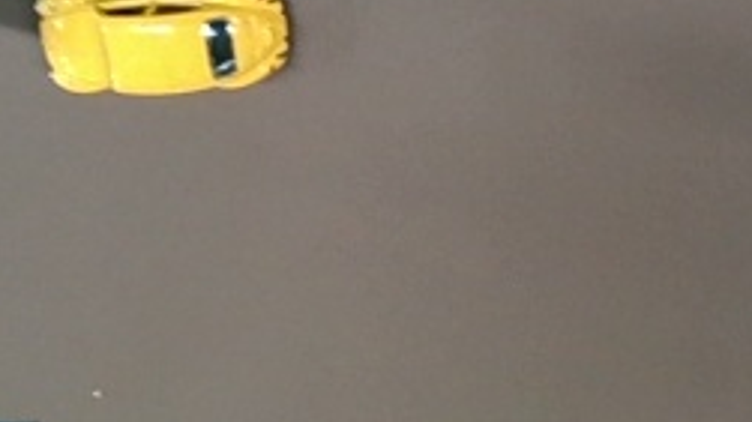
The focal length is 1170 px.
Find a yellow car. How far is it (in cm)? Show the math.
Pixel: (130, 34)
Edge pixels: (44, 38), (289, 31)
Apparent span = √((289 − 44)² + (38 − 31)²) = 245 px
Real span ≈ 10.1 cm
Depth = focal length × real span / apparent span = 1170 × 10.1 / 245 = 48.2 cm
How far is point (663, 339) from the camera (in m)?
0.531
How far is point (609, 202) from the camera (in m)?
0.506
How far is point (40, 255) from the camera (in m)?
0.555
